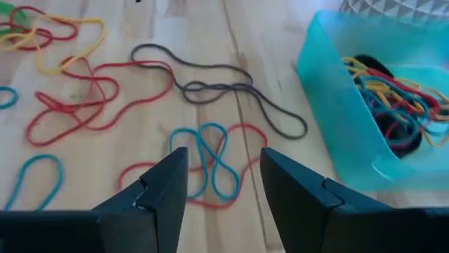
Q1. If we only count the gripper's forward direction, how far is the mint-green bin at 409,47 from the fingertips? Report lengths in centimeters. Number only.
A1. 23.5

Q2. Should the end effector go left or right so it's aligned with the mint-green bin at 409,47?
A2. right

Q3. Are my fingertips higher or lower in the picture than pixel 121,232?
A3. higher

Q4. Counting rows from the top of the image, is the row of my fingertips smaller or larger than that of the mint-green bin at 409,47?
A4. larger

